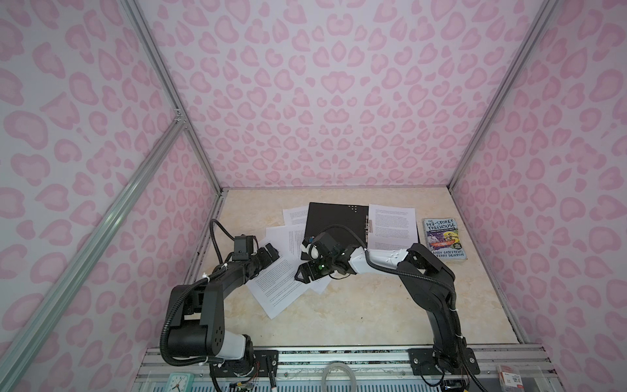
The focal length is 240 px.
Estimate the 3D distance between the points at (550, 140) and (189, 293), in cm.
105.9
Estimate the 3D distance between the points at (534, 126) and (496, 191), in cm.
26.8
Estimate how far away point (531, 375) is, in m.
0.726
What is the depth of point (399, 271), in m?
0.528
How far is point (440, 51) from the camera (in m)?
0.818
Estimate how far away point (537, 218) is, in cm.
79.8
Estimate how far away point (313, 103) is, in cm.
94.9
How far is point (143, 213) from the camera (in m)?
0.778
